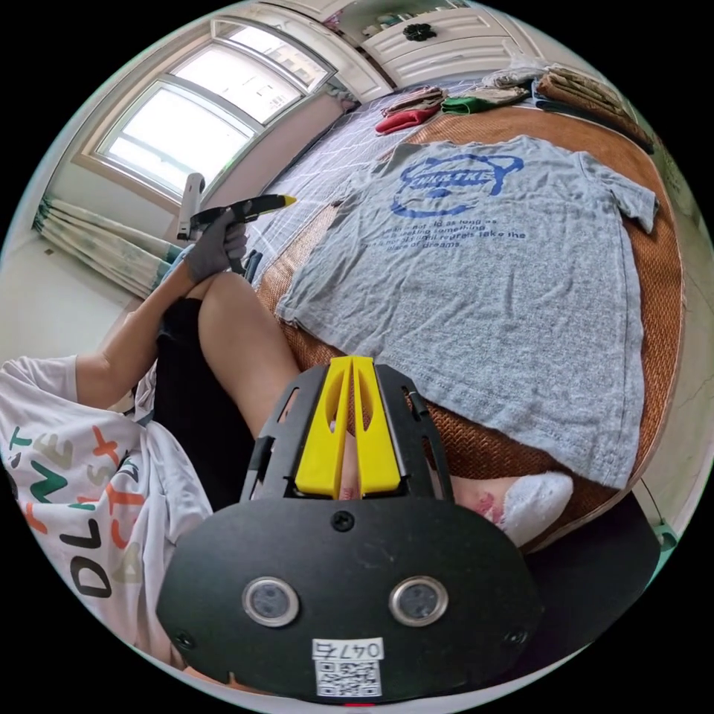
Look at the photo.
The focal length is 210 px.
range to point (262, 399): 223 millimetres
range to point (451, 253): 201 millimetres
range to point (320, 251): 366 millimetres
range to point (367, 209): 333 millimetres
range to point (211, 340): 263 millimetres
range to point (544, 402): 109 millimetres
